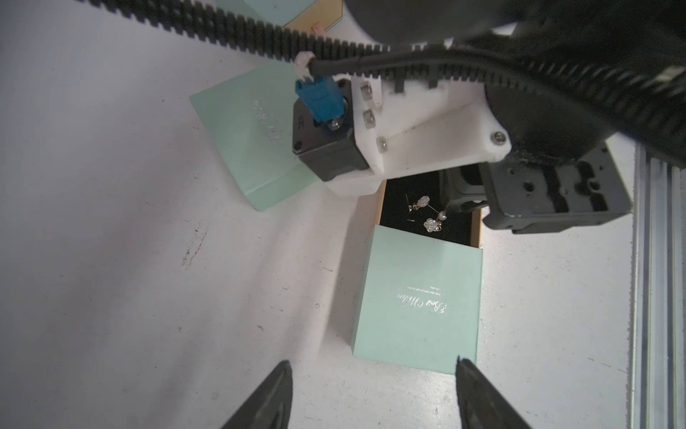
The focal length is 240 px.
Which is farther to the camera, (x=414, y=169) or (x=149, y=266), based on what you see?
(x=149, y=266)

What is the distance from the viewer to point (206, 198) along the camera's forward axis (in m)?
0.202

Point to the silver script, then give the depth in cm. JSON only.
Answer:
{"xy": [421, 302], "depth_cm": 17.8}

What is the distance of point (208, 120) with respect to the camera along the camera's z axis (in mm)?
181

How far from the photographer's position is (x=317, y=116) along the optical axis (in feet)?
0.323

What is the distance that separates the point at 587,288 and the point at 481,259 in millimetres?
139

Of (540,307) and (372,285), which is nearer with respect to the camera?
(372,285)

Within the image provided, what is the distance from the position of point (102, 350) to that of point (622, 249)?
0.471 m

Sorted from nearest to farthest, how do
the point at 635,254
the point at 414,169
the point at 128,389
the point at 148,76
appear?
1. the point at 414,169
2. the point at 128,389
3. the point at 148,76
4. the point at 635,254

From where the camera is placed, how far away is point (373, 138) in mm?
105

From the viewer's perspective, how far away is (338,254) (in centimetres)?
20.7

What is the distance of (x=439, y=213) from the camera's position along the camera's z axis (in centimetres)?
21.3

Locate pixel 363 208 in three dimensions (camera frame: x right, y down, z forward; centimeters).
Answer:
(0.9, -1.0, 21.8)

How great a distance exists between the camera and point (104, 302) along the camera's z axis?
0.178 m

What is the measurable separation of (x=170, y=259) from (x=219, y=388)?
0.325ft

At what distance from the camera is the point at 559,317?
225 millimetres

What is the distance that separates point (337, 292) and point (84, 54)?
30.2 centimetres

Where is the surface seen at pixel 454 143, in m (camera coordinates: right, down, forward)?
(0.042, -0.030, 0.098)
